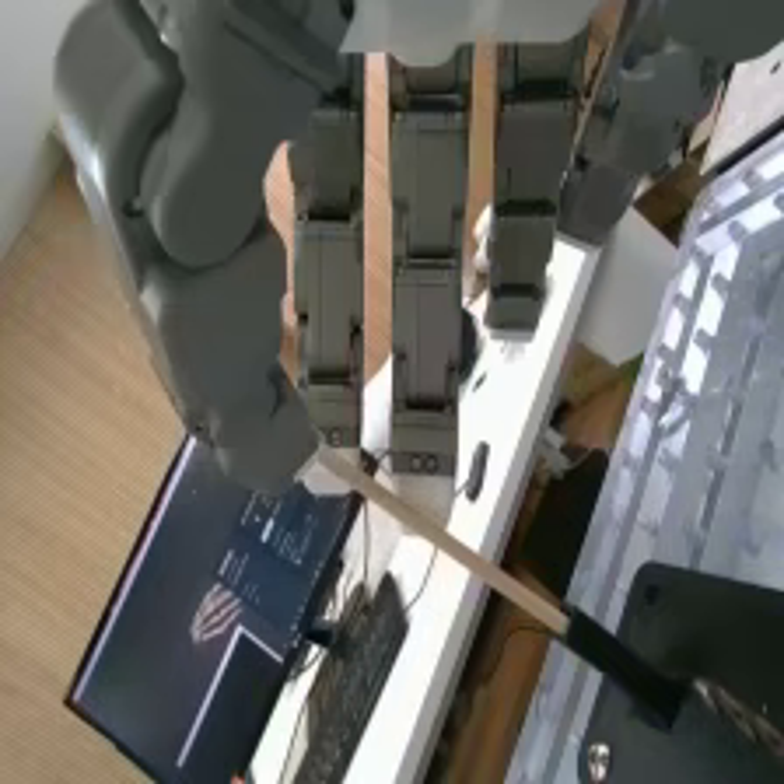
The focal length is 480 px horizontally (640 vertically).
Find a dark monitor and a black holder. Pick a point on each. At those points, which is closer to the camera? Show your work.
Dark monitor: pixel (222, 589), depth ≈ 84.7 cm
Black holder: pixel (687, 628), depth ≈ 16.2 cm
Comparison: 16.2 < 84.7
Closer: black holder
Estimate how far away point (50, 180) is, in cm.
241.2
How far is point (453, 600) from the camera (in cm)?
54.3
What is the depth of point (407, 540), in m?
0.806
